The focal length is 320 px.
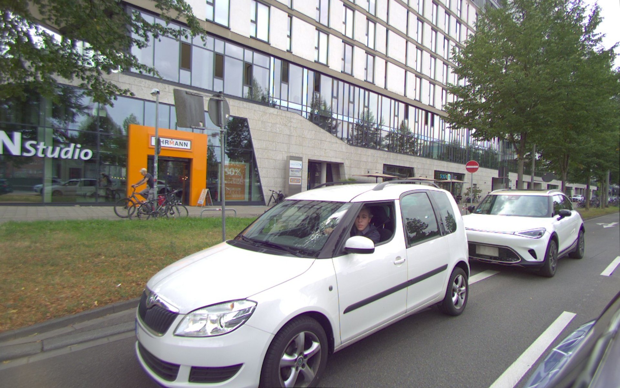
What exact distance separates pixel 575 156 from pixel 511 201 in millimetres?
22103

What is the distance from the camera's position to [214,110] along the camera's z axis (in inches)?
234

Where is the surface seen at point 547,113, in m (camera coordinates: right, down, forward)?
(10.53, -3.19, 13.98)

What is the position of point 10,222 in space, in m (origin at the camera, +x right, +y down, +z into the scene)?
(-7.98, 0.84, 8.66)

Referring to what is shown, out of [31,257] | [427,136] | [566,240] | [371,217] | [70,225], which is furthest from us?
[427,136]

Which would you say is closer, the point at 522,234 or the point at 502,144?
the point at 522,234

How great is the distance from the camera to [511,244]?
5935 mm

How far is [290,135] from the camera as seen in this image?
23.0 m

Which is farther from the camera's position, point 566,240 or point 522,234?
point 566,240

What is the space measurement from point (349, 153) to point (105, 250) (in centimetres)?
2261

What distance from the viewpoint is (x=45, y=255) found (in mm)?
5741

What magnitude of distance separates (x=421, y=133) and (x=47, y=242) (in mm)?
33771

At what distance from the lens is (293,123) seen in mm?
23125

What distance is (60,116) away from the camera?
79.4 ft

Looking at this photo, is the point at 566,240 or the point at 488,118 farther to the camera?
the point at 488,118

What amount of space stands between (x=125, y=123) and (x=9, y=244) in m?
11.1

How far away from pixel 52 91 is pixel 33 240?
3.13 meters

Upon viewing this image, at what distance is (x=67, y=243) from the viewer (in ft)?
22.1

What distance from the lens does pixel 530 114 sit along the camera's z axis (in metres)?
14.2

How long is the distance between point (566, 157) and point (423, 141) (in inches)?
519

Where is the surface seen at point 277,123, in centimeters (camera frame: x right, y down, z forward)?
(-194, -445, 2225)

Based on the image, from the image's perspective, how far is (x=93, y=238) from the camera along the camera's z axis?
7.49 metres

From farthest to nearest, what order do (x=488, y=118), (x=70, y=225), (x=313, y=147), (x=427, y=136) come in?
1. (x=427, y=136)
2. (x=313, y=147)
3. (x=488, y=118)
4. (x=70, y=225)
